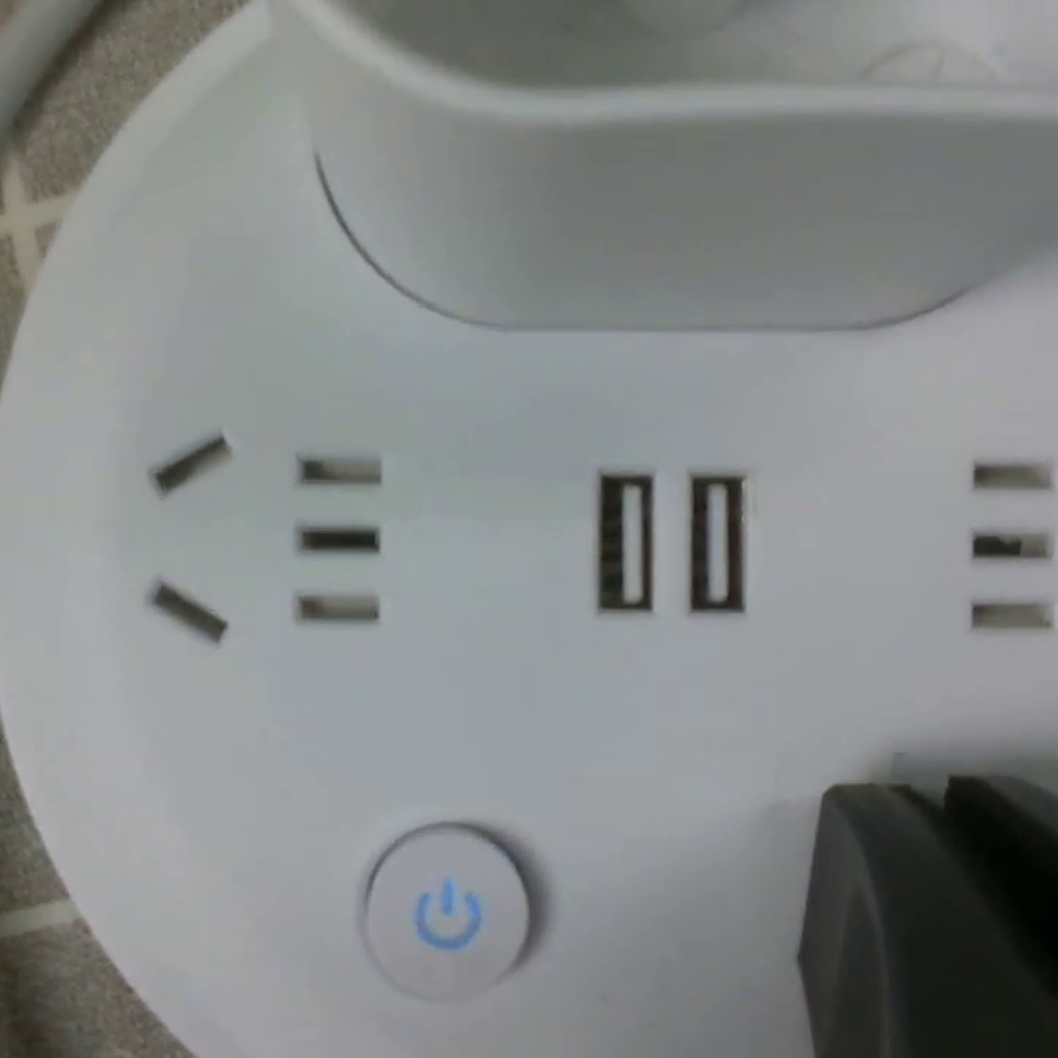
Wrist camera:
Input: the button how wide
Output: 1.5 cm
